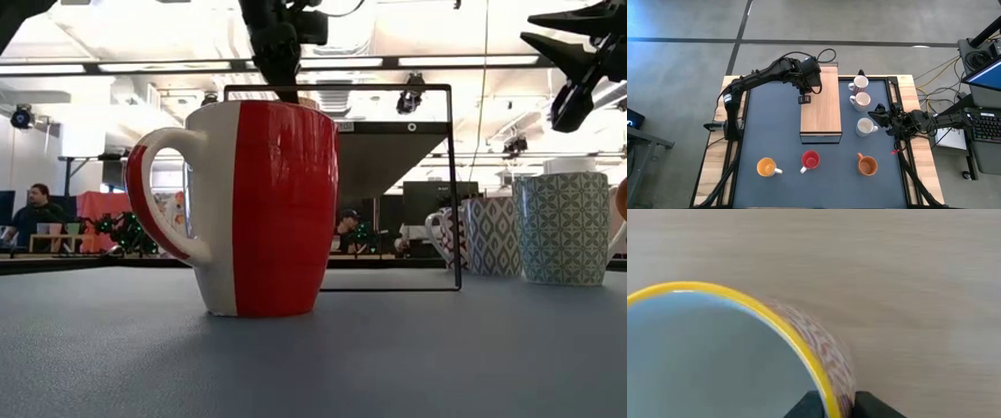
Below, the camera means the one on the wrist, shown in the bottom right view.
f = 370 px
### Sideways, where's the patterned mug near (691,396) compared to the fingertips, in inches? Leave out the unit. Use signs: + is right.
-2

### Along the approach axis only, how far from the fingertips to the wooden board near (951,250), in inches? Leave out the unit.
3

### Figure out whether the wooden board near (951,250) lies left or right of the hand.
right

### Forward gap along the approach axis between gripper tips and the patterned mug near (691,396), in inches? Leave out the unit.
1

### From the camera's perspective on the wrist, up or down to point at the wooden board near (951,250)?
up

